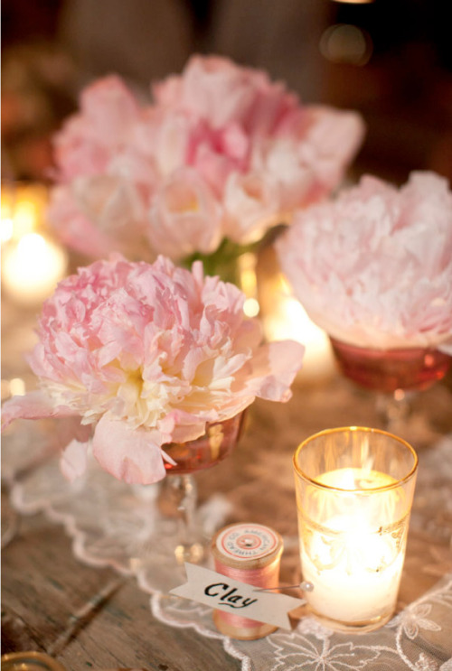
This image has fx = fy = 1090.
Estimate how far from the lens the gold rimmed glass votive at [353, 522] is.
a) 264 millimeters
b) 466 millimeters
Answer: b
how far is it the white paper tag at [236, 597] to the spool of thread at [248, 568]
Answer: 14 millimeters
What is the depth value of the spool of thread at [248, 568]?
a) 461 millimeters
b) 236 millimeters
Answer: a
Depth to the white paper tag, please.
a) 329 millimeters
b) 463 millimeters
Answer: b
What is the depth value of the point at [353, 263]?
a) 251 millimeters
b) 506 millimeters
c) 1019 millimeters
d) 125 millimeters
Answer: b
